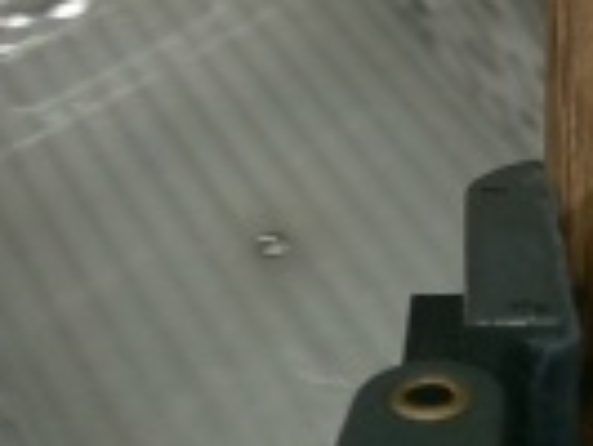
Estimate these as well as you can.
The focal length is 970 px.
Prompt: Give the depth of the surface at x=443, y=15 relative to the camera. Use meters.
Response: About 0.270 meters.

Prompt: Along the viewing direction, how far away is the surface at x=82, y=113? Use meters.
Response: Estimated at 0.302 meters.

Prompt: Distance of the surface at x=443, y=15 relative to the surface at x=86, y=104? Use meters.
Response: Around 0.109 meters.

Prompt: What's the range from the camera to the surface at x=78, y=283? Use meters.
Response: 0.275 meters or so.

